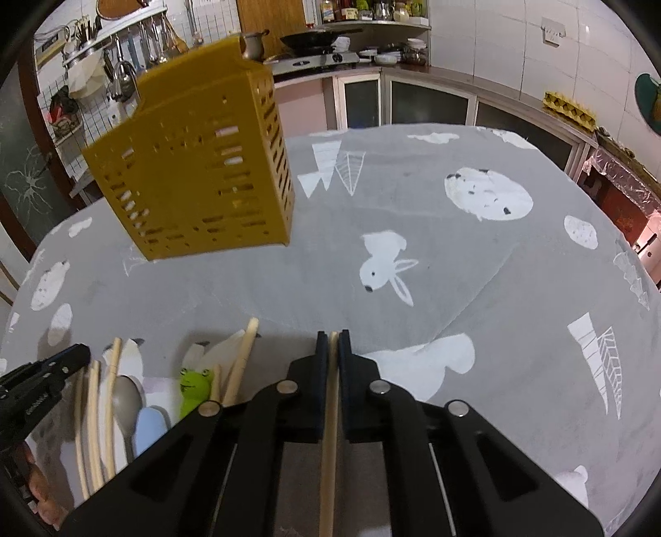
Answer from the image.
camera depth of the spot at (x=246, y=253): 7.7 inches
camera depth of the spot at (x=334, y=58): 36.4 inches
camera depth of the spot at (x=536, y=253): 6.6 inches
